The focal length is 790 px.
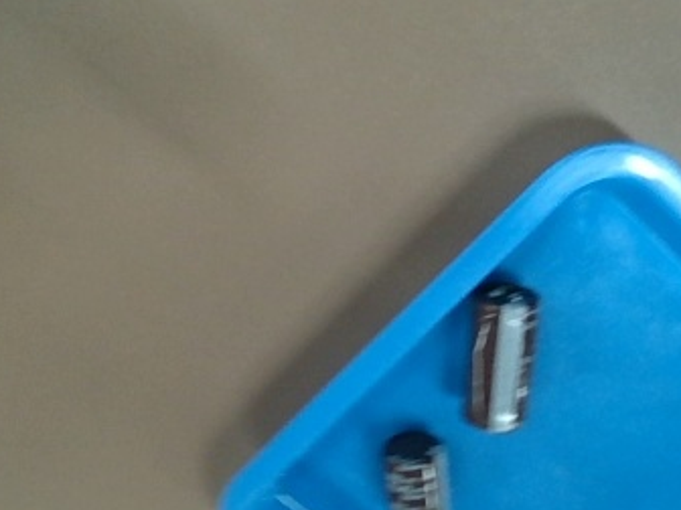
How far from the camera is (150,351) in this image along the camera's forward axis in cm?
37.0

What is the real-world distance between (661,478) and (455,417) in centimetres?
10.9

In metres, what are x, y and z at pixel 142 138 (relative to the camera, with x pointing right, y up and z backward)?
(-0.084, 0.049, -0.339)

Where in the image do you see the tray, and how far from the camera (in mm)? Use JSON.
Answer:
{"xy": [635, 444], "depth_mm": 374}

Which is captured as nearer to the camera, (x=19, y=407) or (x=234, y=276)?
(x=234, y=276)

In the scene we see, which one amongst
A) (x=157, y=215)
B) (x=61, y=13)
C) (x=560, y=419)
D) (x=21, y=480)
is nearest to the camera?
(x=61, y=13)

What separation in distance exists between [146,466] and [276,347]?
0.10m

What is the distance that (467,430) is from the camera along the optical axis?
14.78 inches

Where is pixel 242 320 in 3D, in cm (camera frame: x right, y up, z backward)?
(-4.6, -3.1, -36.4)

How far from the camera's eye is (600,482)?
382 millimetres

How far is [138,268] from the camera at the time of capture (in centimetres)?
35.8

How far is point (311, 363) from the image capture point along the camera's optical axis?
0.37 metres

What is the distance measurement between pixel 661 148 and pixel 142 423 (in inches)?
10.61

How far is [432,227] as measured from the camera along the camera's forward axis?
34.6 cm

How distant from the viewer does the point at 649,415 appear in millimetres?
369

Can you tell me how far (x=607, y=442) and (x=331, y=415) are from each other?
13.9 cm

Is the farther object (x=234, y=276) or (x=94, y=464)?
(x=94, y=464)

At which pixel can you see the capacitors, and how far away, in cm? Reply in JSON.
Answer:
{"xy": [416, 488], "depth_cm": 35.3}

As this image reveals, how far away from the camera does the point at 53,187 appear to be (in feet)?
1.14
